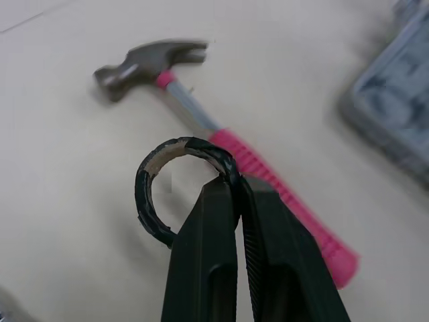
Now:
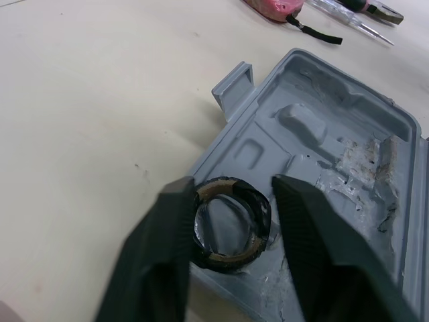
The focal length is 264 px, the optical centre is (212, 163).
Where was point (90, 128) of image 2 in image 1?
[268, 55]
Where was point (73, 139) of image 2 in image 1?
[258, 63]
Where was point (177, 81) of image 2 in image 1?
[326, 22]
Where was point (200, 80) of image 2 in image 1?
[344, 22]
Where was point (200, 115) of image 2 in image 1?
[349, 51]
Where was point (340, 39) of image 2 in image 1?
out of view
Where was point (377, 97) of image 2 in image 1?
out of view
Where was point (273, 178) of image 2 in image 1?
on the gripper
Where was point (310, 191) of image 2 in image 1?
on the gripper
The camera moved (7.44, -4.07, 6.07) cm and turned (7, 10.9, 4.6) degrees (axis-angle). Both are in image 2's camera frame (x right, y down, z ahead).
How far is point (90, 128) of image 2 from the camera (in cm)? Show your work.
Same point in image 1: (268, 55)
Lens distortion: small
With the camera's turn undone = (268, 55) rotated by (-7, -10.9, -4.6) degrees = (209, 91)
Parallax in x = 209 − 90 = 119 px
Pixels from centre = 209 − 212 = -3 px
Depth = (focal length × move right − pixels from centre × move ahead) ÷ parallax = (264 × 7.44 − (-3) × 6.07) ÷ 119 = (1964.16 − (-18.21)) ÷ 119 = 1982.37 ÷ 119 = 16.7 cm
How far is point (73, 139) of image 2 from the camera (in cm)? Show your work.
Same point in image 1: (258, 63)
Lens distortion: small
With the camera's turn undone = (258, 63) rotated by (-7, -10.9, -4.6) degrees = (200, 98)
Parallax in x = 200 − 73 = 127 px
Pixels from centre = 200 − 212 = -12 px
Depth = (focal length × move right − pixels from centre × move ahead) ÷ parallax = (264 × 7.44 − (-12) × 6.07) ÷ 127 = (1964.16 − (-72.84)) ÷ 127 = 2037 ÷ 127 = 16.0 cm
